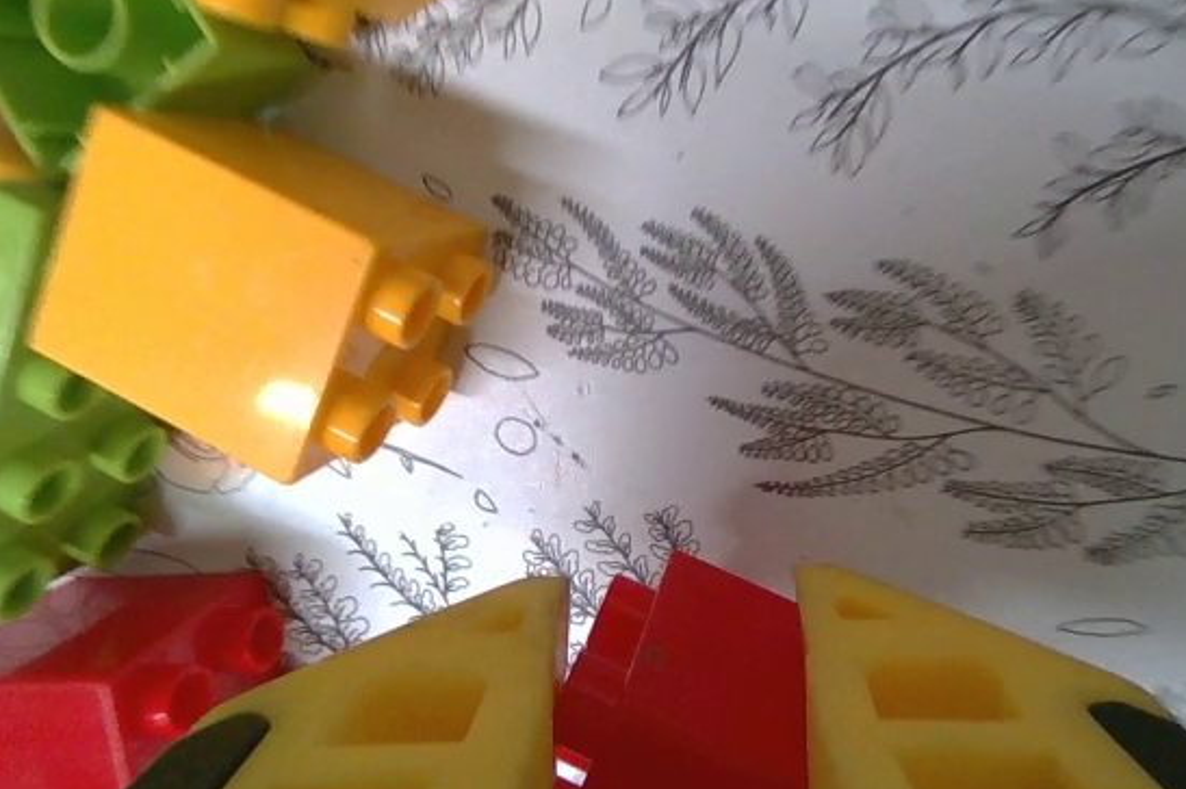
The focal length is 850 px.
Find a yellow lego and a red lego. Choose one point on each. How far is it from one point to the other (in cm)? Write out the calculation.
Yellow lego: pixel (254, 289), depth ≈ 9.6 cm
Red lego: pixel (81, 690), depth ≈ 10.8 cm
Difference in the image plane ≈ 5.9 cm
Depth difference = 10.8 - 9.6 = 1.2 cm
Distance = √(difference in the image plane² + depth difference²) = √(5.9² + 1.2²) = 6.0 cm
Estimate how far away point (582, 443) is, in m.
0.124
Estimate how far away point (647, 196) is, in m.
0.117
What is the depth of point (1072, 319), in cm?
10.9
